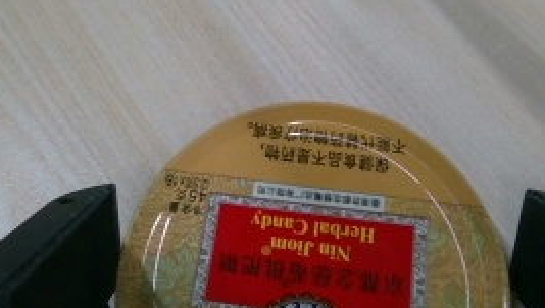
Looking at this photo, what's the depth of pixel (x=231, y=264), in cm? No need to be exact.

8

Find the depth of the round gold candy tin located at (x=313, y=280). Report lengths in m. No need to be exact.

0.08

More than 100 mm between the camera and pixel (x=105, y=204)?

nope

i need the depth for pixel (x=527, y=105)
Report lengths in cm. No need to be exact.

11

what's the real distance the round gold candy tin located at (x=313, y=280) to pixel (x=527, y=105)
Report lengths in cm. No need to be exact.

8

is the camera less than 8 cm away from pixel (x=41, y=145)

nope

